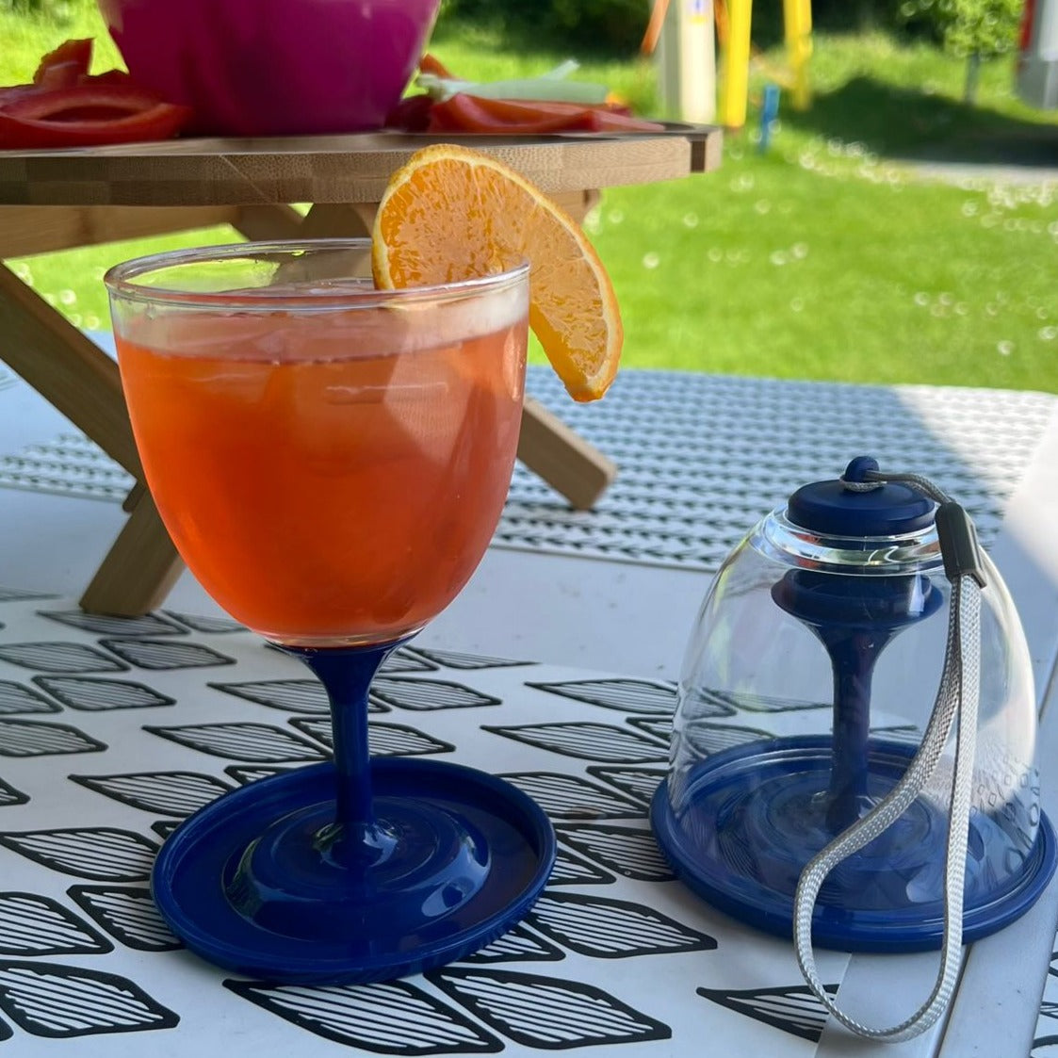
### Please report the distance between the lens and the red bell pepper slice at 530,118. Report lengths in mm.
It's 631 millimetres away.

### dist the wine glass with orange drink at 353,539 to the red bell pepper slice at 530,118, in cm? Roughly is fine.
About 24 centimetres apart.

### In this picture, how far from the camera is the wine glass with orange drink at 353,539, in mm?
It's 422 millimetres away.

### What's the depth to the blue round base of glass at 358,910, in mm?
Approximately 450 millimetres.

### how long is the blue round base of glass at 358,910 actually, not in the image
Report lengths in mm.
About 87 millimetres.

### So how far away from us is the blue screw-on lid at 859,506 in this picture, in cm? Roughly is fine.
About 46 centimetres from the camera.

